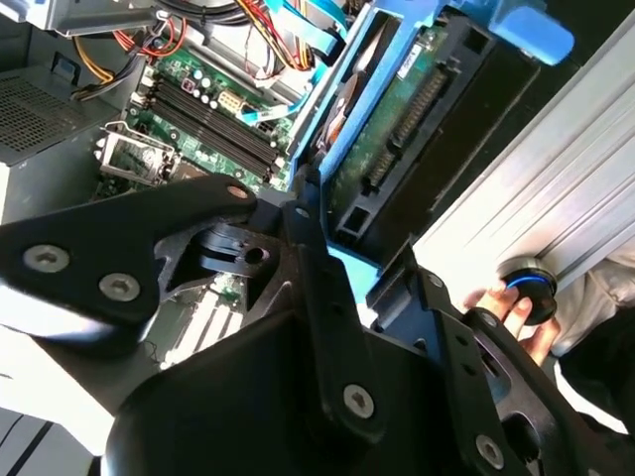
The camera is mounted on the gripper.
### What's the camera's distance to the surface at <549, 142>?
(A) 37.9cm
(B) 20.4cm
(A) 37.9cm

### Looking at this photo, what's the depth of the surface at <252, 376>?
(A) 12.3cm
(B) 6.8cm
(C) 22.0cm
(D) 39.6cm
(B) 6.8cm

### Which object, the surface at <67, 402> or the surface at <405, 290>, has more distance to the camera?
(A) the surface at <67, 402>
(B) the surface at <405, 290>
(B) the surface at <405, 290>

### So how far is the surface at <67, 402> from the surface at <405, 290>?
(A) 1.3cm
(B) 4.9cm
(C) 9.5cm
(D) 2.5cm
(C) 9.5cm

### Please determine whether the surface at <618, 340> is closer to the camera than the surface at <296, 250>.
(A) No
(B) Yes
(A) No

### The surface at <608, 305> — depth?
(A) 68.4cm
(B) 138.5cm
(A) 68.4cm

### Distance, the surface at <296, 250> to the surface at <549, 142>?
(A) 171.9cm
(B) 80.4cm
(C) 37.6cm
(C) 37.6cm

